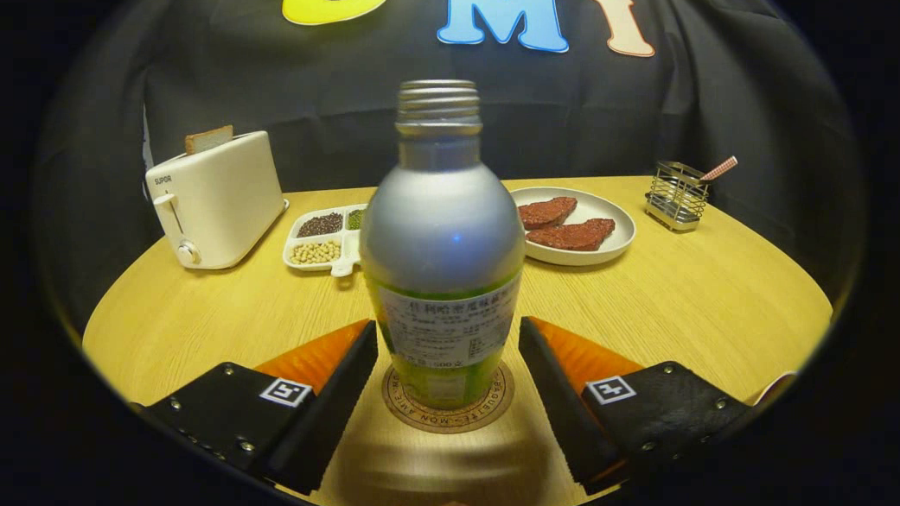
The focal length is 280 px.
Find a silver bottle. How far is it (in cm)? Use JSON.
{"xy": [442, 238], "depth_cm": 7.6}
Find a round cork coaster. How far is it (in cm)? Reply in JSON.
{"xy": [450, 418], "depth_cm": 12.5}
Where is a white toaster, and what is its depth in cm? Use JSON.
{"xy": [216, 199], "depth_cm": 24.1}
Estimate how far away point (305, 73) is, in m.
0.470
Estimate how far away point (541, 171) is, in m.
0.685
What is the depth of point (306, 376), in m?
0.079
